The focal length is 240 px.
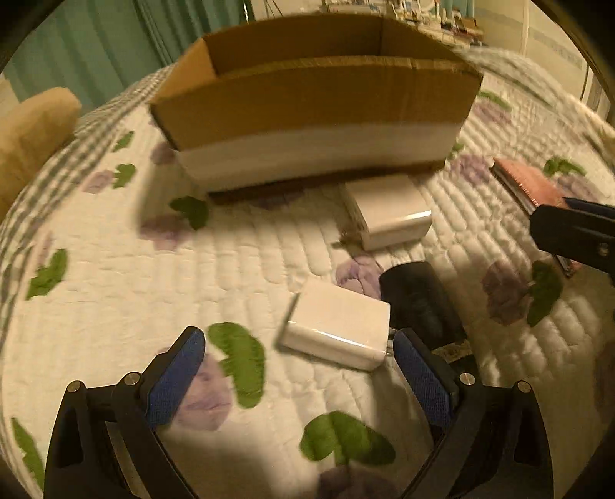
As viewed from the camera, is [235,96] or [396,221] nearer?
[235,96]

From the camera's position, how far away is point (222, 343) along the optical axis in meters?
0.120

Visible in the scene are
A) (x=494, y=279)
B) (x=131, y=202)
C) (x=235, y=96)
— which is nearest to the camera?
(x=235, y=96)

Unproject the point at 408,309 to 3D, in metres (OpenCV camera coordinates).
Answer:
(0.065, 0.028, 0.127)

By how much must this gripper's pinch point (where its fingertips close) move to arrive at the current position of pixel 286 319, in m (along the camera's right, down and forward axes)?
(-0.006, -0.002, 0.004)

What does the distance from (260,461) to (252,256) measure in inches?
4.83

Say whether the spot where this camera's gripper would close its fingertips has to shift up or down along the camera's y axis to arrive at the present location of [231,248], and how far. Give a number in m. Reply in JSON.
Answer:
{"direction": "up", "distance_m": 0.044}

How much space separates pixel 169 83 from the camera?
0.109 metres

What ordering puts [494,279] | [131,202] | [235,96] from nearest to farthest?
1. [235,96]
2. [494,279]
3. [131,202]

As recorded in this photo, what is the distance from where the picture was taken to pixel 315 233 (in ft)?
0.544

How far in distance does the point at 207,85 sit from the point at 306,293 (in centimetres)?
12.5

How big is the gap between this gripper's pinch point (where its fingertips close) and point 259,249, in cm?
5.8

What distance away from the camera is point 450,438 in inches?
1.59

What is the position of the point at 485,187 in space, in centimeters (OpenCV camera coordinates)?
(16.7, -6.7, 15.4)

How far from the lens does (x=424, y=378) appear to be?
0.074m

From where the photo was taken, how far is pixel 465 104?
0.347 ft

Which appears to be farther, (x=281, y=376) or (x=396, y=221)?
(x=396, y=221)

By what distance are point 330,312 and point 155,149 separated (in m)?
0.253

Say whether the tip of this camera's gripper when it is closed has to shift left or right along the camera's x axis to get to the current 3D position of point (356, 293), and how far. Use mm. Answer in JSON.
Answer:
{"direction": "right", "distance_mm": 33}

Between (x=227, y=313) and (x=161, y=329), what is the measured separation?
4.1 cm

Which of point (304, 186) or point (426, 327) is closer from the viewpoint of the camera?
point (426, 327)

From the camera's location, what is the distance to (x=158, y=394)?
6.2 centimetres

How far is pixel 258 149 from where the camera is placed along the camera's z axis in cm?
13.7

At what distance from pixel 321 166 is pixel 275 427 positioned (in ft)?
0.542

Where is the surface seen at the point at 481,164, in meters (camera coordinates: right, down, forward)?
(0.176, -0.094, 0.161)

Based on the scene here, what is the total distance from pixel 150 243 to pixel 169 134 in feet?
0.252

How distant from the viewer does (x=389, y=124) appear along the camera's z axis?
0.126 meters
